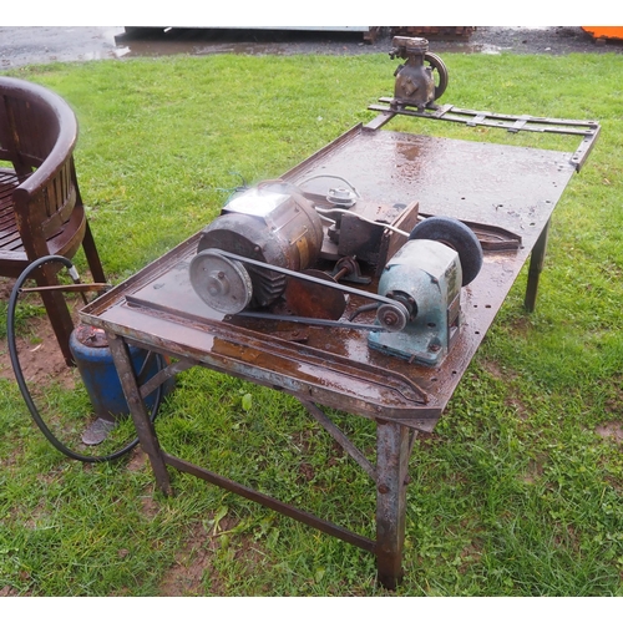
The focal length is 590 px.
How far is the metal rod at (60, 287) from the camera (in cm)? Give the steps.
Edge pixels: (21, 288), (111, 287)
Physical size ~ 26.3 cm
Apparent size = sqrt((111 - 21)**2 + (288 - 287)**2) = 90 px
Depth = focal length * physical size / apparent size = 590 * 26.3 / 90 = 172.4 cm
